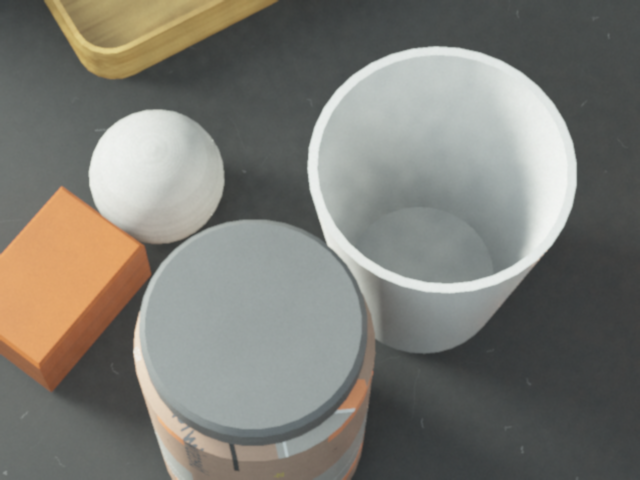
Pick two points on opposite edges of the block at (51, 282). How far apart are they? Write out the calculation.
True size ≈ 5.0 cm
Edge pixels: (8, 246), (105, 328)
Apparent size = √((105 − 8)² + (328 − 246)²) = 127 px
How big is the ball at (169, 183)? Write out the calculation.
True size ≈ 5.1 cm
Edge pixels: (104, 136), (211, 214)
Apparent size = √((211 − 104)² + (214 − 136)²) = 132 px
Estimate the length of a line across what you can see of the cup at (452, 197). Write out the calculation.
True size ≈ 9.5 cm
Edge pixels: (383, 59), (504, 300)
Apparent size = √((504 − 383)² + (300 − 59)²) = 270 px
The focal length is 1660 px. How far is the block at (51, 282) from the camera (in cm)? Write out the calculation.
Depth = focal length × true size / apparent size = 1660 × 5.0 / 127 = 65.4 cm
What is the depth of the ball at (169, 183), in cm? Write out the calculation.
Depth = focal length × true size / apparent size = 1660 × 5.1 / 132 = 64.1 cm
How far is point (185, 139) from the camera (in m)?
0.632
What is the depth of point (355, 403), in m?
0.526
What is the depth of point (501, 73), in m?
0.577
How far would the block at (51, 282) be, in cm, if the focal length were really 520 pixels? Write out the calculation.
Depth = focal length × true size / apparent size = 520 × 5.0 / 127 = 20.5 cm
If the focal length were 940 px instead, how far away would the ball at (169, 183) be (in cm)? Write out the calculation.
Depth = focal length × true size / apparent size = 940 × 5.1 / 132 = 36.3 cm
